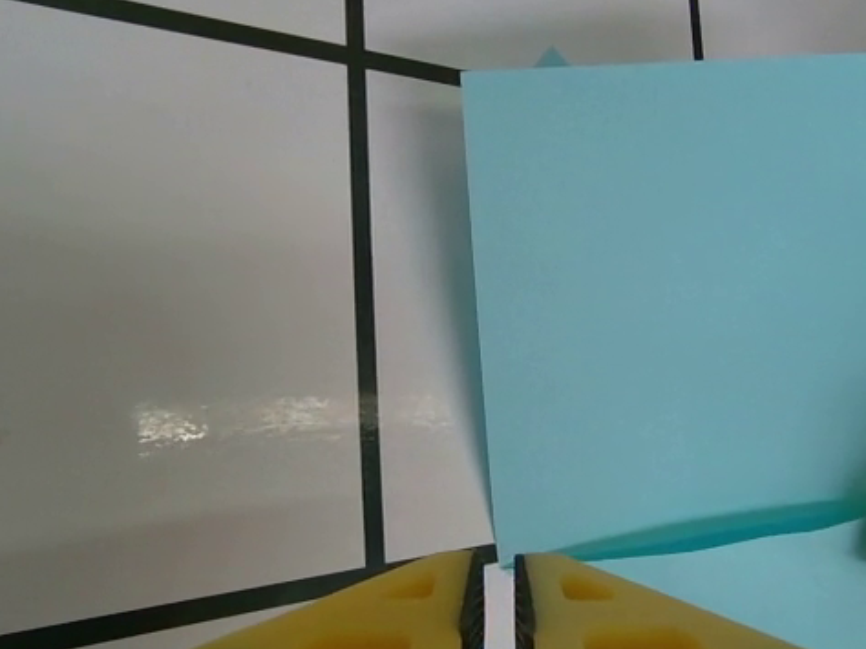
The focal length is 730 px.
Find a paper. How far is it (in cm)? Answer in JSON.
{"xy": [689, 227], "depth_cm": 14.6}
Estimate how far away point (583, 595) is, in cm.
7.8
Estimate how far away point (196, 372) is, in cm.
12.1
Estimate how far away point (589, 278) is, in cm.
14.4
